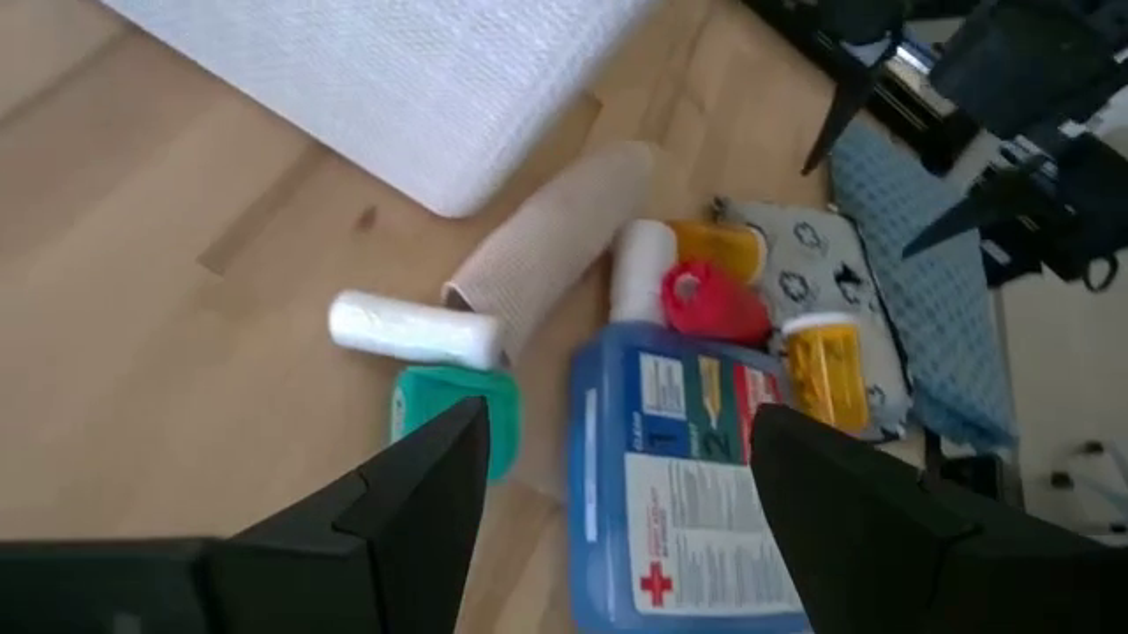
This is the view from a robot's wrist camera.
Along its longest axis, the white tube at (385, 326) measures 8.0 cm.
The estimated depth of the white tube at (385, 326) from the camera is 25.7 cm.
The true width of the white tube at (385, 326) is 2.5 cm.
